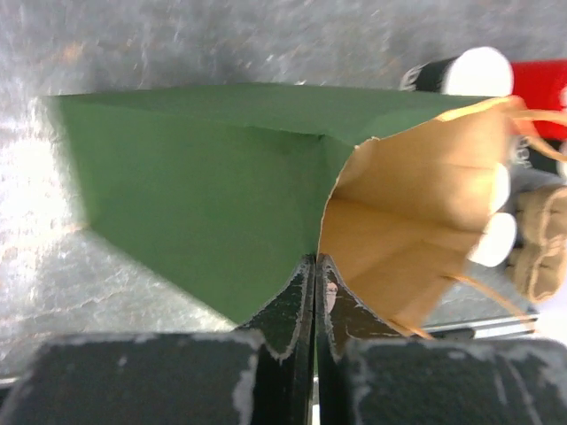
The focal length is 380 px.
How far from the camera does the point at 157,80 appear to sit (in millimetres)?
403

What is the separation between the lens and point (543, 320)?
0.783 m

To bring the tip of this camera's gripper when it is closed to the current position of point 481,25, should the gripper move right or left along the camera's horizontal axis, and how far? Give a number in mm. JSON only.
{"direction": "right", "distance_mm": 276}

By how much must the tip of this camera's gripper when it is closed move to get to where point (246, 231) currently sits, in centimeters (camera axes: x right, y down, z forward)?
(-2.9, -1.1, 2.6)

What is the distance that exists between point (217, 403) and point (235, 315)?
0.561 ft

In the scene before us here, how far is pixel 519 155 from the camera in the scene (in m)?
0.619

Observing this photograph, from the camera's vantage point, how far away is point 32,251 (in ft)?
1.330

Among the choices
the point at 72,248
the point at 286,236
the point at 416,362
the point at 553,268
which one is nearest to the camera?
the point at 416,362

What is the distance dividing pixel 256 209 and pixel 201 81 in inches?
11.73

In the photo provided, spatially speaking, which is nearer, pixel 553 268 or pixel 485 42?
pixel 485 42

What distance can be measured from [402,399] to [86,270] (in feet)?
1.503

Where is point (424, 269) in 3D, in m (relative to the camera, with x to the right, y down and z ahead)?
(0.095, 0.038, 0.248)

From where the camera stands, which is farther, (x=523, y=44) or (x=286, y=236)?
(x=523, y=44)

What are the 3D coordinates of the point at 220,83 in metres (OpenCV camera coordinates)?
(-0.068, -0.140, 0.426)

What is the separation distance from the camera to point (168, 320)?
47.8cm

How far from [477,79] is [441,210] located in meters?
0.220

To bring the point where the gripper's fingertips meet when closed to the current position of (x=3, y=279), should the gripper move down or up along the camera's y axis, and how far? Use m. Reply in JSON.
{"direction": "down", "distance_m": 0.047}

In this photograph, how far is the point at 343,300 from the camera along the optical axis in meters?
0.095

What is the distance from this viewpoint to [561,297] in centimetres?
74.8

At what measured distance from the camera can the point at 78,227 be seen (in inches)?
16.32

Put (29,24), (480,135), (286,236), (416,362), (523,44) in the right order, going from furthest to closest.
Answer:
(523,44)
(29,24)
(480,135)
(286,236)
(416,362)

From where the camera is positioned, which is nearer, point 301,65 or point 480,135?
point 480,135

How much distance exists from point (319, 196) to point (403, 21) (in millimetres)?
448

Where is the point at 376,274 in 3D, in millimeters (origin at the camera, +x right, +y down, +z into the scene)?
(62, 41, 248)

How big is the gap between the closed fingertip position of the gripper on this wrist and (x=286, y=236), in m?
0.016

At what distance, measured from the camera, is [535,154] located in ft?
1.915

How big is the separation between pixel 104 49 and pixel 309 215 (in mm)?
336
